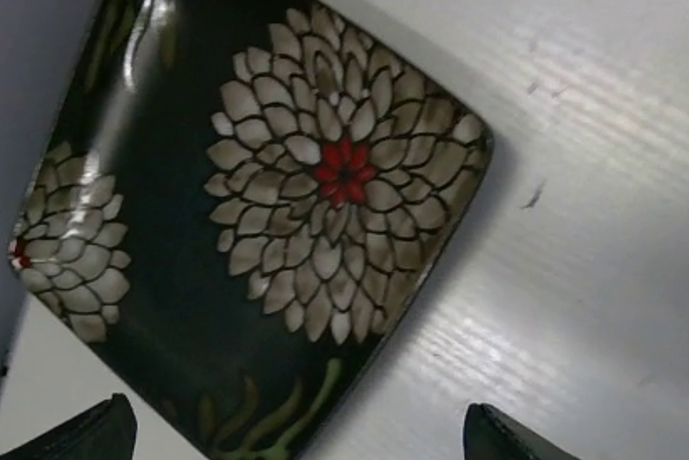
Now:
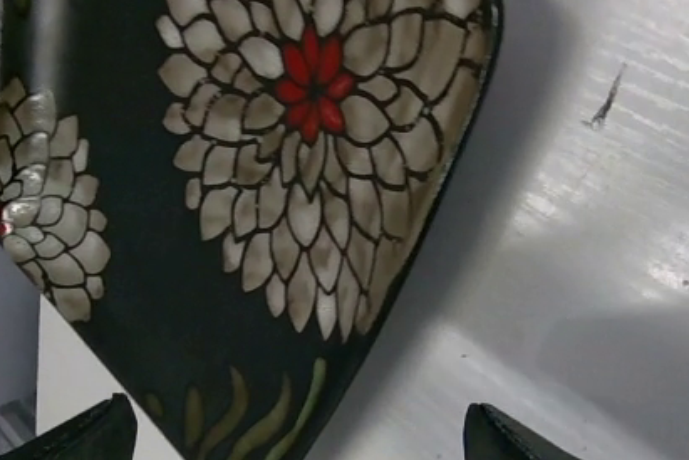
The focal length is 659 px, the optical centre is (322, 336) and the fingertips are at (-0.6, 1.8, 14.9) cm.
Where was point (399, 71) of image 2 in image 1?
[413, 168]
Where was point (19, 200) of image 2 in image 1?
[43, 239]
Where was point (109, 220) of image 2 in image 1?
[133, 259]
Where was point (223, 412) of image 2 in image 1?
[235, 409]
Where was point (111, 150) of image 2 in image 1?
[146, 204]
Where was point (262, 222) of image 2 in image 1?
[288, 262]
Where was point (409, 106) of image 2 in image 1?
[420, 189]
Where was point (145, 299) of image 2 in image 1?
[162, 323]
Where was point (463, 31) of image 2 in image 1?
[466, 149]
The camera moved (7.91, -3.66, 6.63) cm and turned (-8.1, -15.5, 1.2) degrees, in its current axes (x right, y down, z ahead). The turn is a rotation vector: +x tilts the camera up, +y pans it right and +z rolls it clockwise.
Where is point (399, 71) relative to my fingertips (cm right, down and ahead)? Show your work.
Same point in image 1: (413, 168)
Lens distortion: small
Corrected for the turn = (413, 168) rotated by (8.1, 15.5, -1.2) degrees = (612, 41)
Parallax in x = 612 - 399 = 213 px
Pixels from centre = 612 - 322 = 290 px
Depth = (focal length · move right - pixels from centre · move ahead) / parallax = (659 · 7.91 - 290 · 6.63) / 213 = (5212.69 - 1922.7) / 213 = 3289.99 / 213 = 15.4 cm
Right of the camera = (x - centre x) · depth / focal length = (399 - 322) · 15.4 / 659 = 1.8 cm
Down from the camera = (y - centre y) · depth / focal length = (71 - 336) · 15.4 / 659 = -6.2 cm
Offset = (right, down, depth) - fingertips = (1.8, -6.2, 15.4) - (-0.6, 1.8, 14.9) = (2.4, -8.0, 0.5) cm
Is that point where the fingertips would close? no
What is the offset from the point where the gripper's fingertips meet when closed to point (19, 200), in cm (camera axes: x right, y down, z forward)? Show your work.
Same point in image 1: (43, 239)
Lens distortion: small
Corrected for the turn = (43, 239) rotated by (8.1, 15.5, -1.2) degrees = (228, 155)
Parallax in x = 228 - 19 = 209 px
Pixels from centre = 228 - 322 = -94 px
Depth = (focal length · move right - pixels from centre · move ahead) / parallax = (659 · 7.91 - (-94) · 6.63) / 209 = (5212.69 - (-623.22)) / 209 = 5835.91 / 209 = 27.9 cm
Right of the camera ≈ -13.0 cm
Down from the camera ≈ -5.8 cm
Offset = (right, down, depth) - fingertips = (-13.0, -5.8, 27.9) - (-0.6, 1.8, 14.9) = (-12.4, -7.6, 13.0) cm
Is that point where the fingertips would close? no
